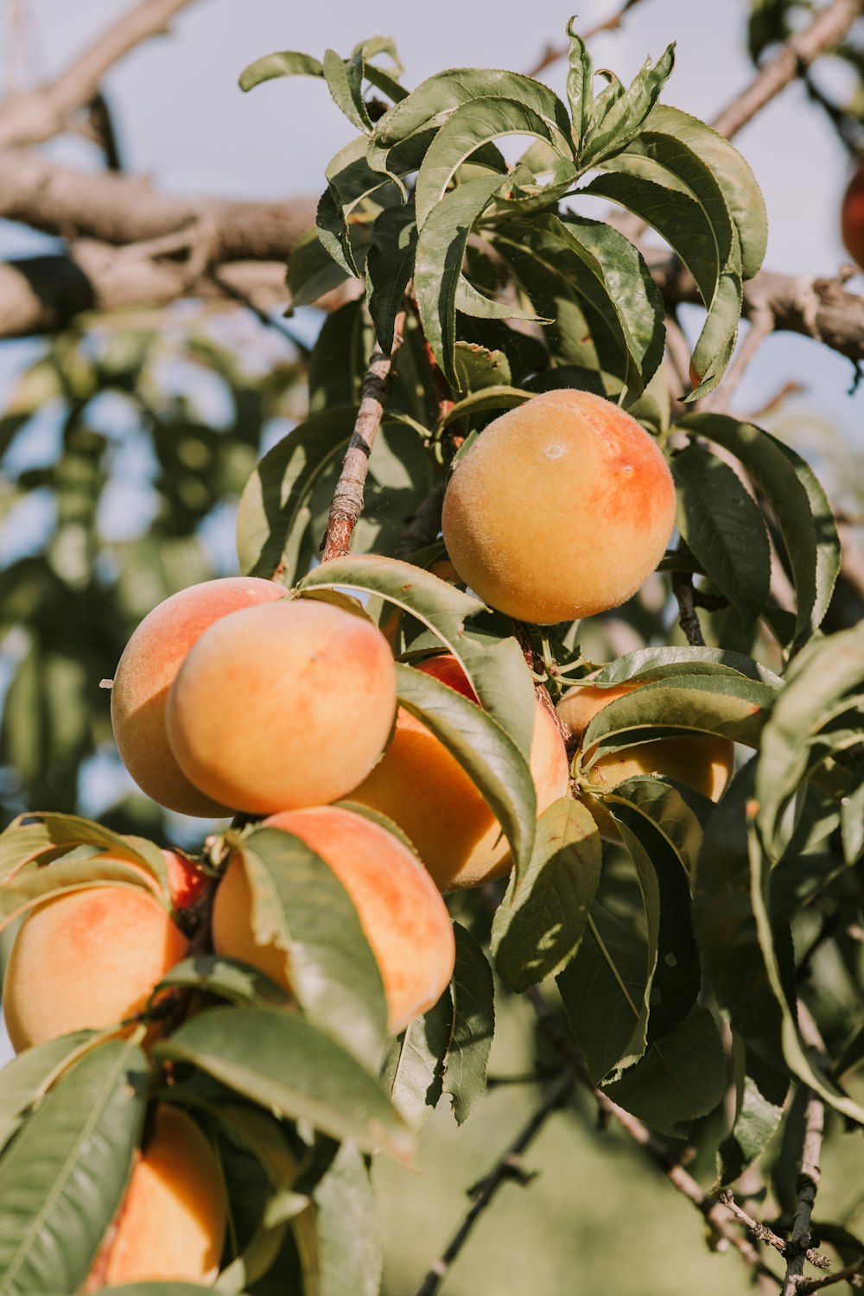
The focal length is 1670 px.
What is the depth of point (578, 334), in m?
0.76
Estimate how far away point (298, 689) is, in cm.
49.5
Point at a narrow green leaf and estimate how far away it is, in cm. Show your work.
Location: (292, 1073)
Edge pixels: (186, 1021), (411, 1135)
Size in pixels = √((411 − 186)² + (1135 − 1021)²) = 252 px
True size ≈ 6.5 cm
Distance from the camera = focal length × true size / size in pixels = 1670 × 6.5 / 252 = 43.1 cm
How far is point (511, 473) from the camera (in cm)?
58.9
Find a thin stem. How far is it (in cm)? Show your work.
Location: (360, 450)
Edge pixels: (327, 562), (399, 313)
Size in pixels = √((399 − 327)² + (562 − 313)²) = 259 px
True size ≈ 9.5 cm
Distance from the camera = focal length × true size / size in pixels = 1670 × 9.5 / 259 = 61.3 cm
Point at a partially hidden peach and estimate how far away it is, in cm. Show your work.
Location: (373, 897)
Edge pixels: (233, 858), (454, 951)
Size in pixels = √((454 − 233)² + (951 − 858)²) = 240 px
True size ≈ 7.0 cm
Distance from the camera = focal length × true size / size in pixels = 1670 × 7.0 / 240 = 48.7 cm
